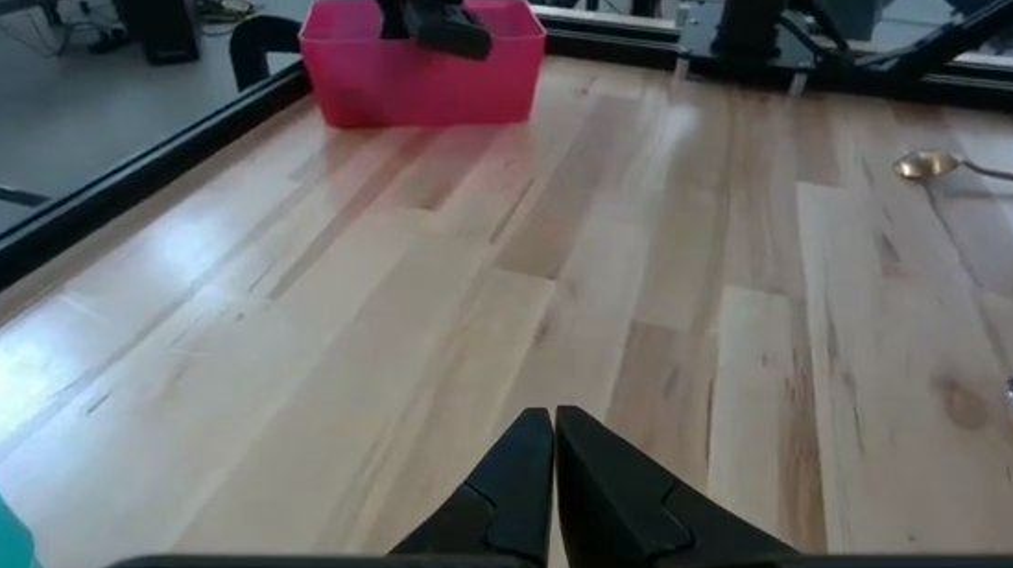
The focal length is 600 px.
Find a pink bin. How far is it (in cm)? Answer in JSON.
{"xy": [390, 83], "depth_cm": 45.5}
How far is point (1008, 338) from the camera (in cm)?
30.2
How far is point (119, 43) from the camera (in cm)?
328.5
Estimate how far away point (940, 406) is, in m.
0.267
